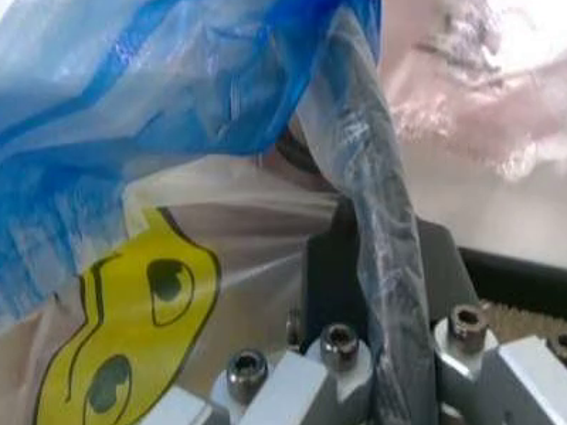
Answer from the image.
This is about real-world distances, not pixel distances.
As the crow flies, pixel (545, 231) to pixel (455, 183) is 0.06 meters.
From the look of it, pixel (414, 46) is 0.27 meters from the camera.
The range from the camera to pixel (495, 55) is 0.25 meters.
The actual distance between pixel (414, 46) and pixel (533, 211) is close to 0.12 meters.
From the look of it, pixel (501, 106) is 0.25 meters from the camera.
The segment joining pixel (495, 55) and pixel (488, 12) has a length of 0.02 meters.
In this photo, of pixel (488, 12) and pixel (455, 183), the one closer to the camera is pixel (488, 12).
